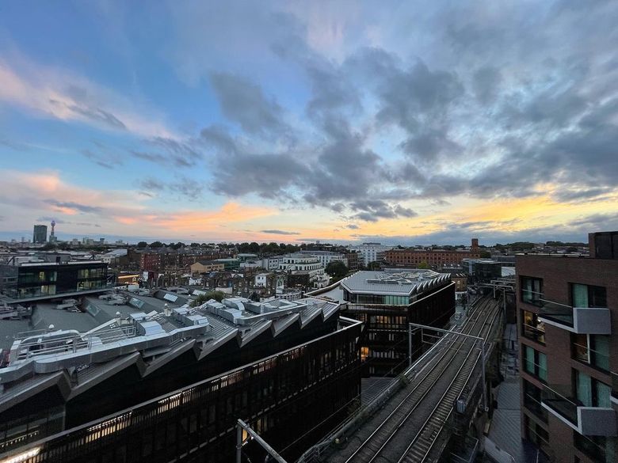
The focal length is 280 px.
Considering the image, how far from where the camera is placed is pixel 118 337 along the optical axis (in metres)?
19.7

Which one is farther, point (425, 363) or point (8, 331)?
point (425, 363)

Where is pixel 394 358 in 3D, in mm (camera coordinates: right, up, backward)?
(15364, -23011, -50531)

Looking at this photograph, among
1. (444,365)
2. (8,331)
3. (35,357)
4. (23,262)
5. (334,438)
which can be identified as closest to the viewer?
(35,357)

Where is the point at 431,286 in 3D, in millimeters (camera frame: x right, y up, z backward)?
(28077, -12721, -64250)

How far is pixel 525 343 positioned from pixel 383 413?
14.2 m

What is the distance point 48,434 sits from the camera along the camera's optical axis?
1424 centimetres

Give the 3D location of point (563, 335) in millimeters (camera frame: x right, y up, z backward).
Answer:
(17562, -7156, -19312)

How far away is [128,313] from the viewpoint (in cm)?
3422

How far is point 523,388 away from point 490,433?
11031 millimetres

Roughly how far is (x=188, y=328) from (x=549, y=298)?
26.5m

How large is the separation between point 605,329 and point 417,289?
131 feet

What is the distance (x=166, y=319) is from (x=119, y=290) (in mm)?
43310

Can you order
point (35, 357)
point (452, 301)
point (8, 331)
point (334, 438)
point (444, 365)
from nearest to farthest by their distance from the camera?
point (35, 357)
point (334, 438)
point (8, 331)
point (444, 365)
point (452, 301)

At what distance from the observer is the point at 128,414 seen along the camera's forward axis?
1619cm

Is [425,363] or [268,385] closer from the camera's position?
[268,385]

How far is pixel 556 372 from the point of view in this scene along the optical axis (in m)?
19.8

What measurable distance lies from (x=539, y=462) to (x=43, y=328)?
44628 millimetres

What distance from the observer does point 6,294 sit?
47.3 m

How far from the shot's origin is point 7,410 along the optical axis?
1309 centimetres

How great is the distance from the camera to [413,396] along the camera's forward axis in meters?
30.8

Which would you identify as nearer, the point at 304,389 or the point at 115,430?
the point at 115,430

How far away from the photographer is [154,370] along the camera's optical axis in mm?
18156
